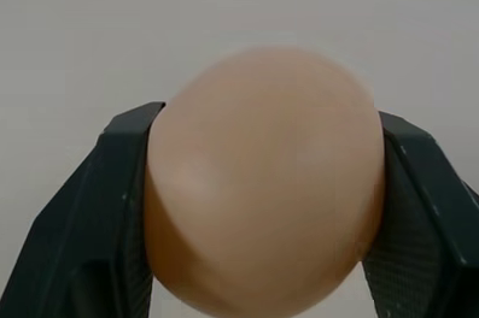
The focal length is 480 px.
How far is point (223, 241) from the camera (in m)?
0.07
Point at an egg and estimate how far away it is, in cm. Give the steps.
Pixel: (262, 184)
Endpoints: (146, 185), (383, 185)
Apparent size = 383 − 146 = 237 px
True size ≈ 3.6 cm
Depth = focal length × true size / apparent size = 480 × 3.6 / 237 = 7.3 cm
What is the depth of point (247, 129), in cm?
7.0
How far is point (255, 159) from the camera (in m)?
0.07
